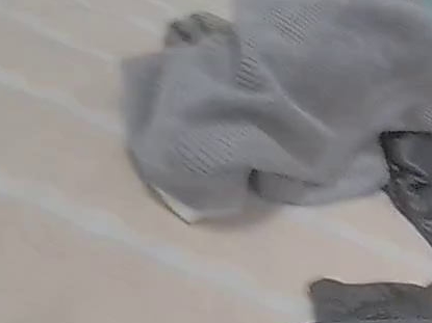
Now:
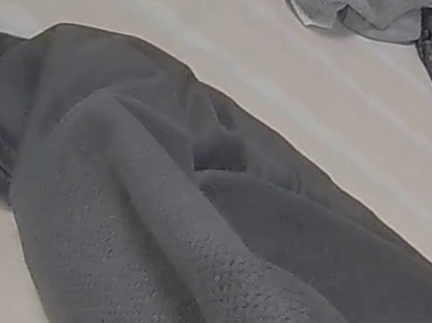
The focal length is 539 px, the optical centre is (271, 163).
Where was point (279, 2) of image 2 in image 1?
[131, 194]
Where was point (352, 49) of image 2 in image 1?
[282, 235]
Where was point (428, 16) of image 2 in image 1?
[391, 143]
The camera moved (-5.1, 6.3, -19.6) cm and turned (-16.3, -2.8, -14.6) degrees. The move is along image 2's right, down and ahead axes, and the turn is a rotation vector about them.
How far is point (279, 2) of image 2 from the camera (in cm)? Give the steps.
Same point in image 1: (131, 194)
Lens distortion: too large to triangulate
Estimated depth ≈ 42.8 cm
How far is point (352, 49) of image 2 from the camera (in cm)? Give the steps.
Same point in image 1: (282, 235)
Lens distortion: small
With the camera's turn undone = (282, 235) rotated by (16.3, 2.8, 14.6) degrees = (309, 86)
Disparity in x = 309 − 352 = -43 px
Pixels from centre = 309 − 271 = 38 px
Depth = (focal length × move right − pixels from centre × move ahead) / disparity = (539 × (-5.1) − 38 × (-19.6)) / (-43) = (-2748.9 − (-744.8)) / (-43) = -2004.1 / (-43) = 46.6 cm
